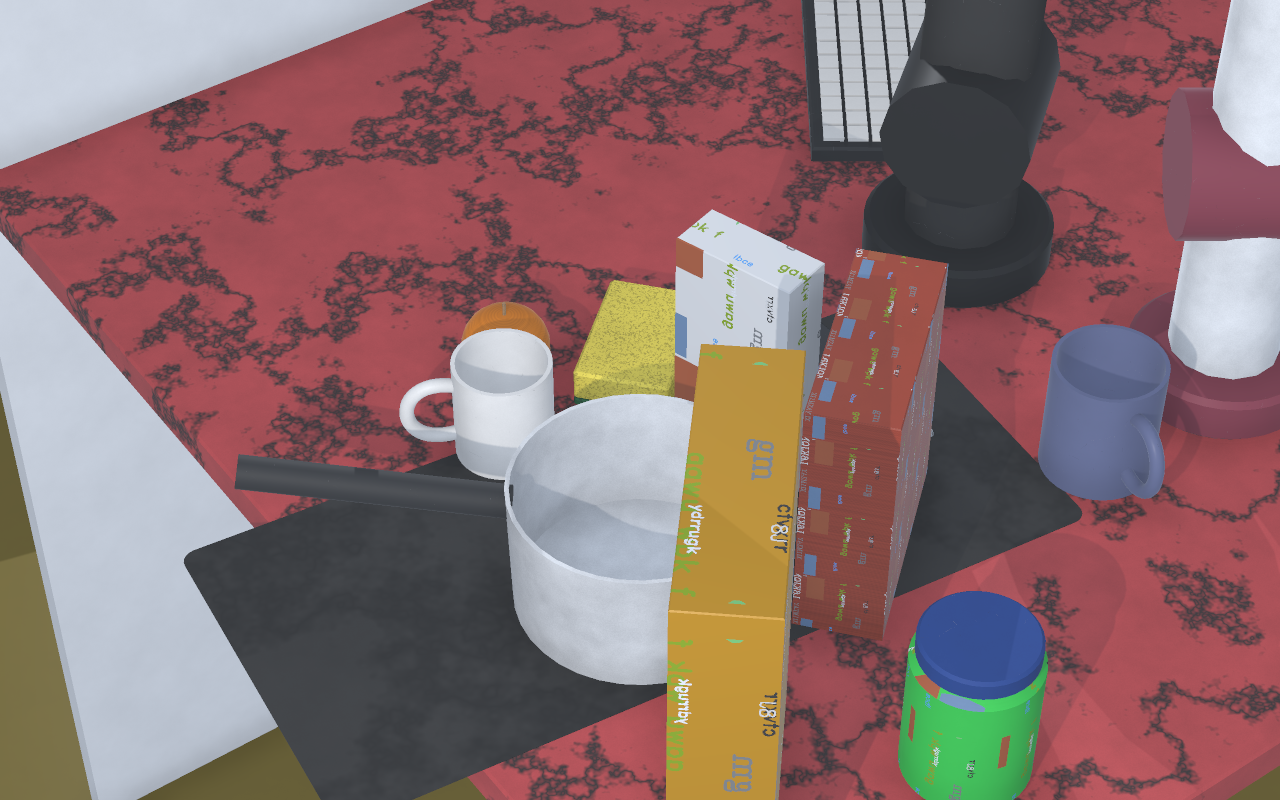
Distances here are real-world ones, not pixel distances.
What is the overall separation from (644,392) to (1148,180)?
18.69 inches

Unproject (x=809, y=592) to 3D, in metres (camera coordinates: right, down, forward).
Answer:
(0.107, 0.122, 1.660)

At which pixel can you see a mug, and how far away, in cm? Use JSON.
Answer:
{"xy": [489, 398], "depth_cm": 173.2}

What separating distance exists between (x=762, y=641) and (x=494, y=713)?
1.189ft

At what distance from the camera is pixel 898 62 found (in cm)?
211.2

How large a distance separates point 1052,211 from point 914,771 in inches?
23.03

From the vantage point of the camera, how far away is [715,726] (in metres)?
1.356

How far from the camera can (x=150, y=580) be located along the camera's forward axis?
2.402 meters

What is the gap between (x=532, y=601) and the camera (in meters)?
1.643

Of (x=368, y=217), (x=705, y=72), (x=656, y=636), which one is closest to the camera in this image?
(x=656, y=636)

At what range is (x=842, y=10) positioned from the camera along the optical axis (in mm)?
2166

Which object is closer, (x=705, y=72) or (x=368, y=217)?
(x=368, y=217)

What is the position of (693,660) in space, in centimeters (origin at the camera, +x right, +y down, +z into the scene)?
(2.7, 13.2, 132.3)

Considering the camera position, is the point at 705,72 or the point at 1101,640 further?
the point at 705,72

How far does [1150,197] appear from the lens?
201.0 centimetres

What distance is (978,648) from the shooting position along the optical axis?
1512mm

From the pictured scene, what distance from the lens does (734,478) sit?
136.9 centimetres

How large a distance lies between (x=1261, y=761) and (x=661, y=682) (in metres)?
0.374
